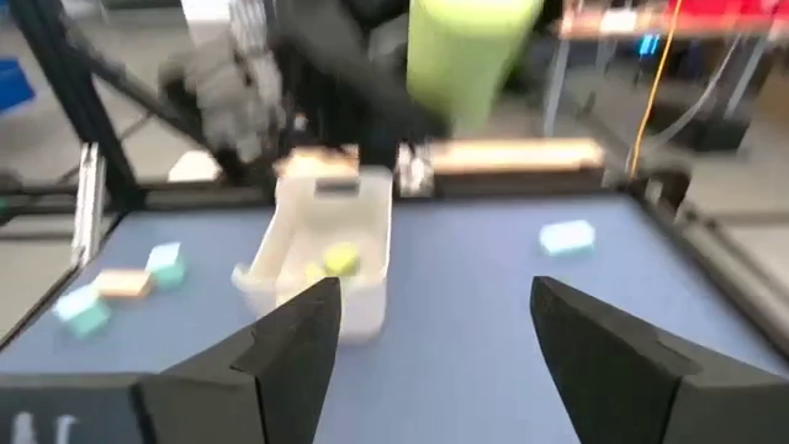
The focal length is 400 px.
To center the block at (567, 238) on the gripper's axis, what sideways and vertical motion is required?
right by 19.3cm, down by 12.7cm

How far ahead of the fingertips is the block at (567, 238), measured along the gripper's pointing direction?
about 34.2cm

